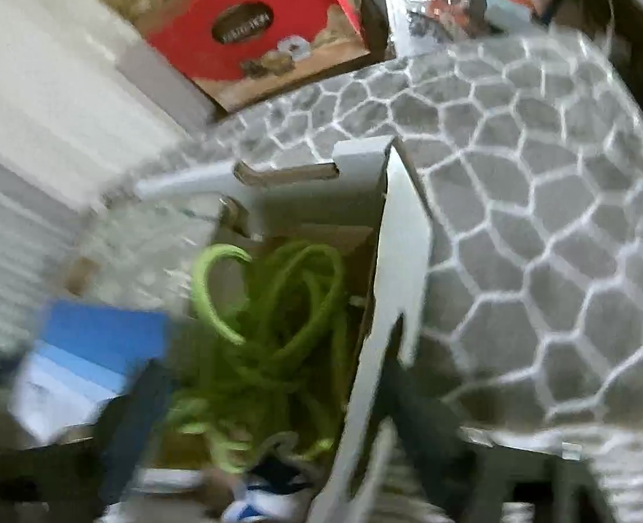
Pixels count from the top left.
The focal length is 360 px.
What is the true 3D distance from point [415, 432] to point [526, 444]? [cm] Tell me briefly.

approx 6.6 cm

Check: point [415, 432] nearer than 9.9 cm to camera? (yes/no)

yes

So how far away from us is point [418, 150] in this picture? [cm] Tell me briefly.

Depth: 18.1 cm.

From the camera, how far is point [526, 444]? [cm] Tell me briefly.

Looks like 10.3 cm.

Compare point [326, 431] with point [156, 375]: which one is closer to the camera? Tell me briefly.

Going with point [156, 375].

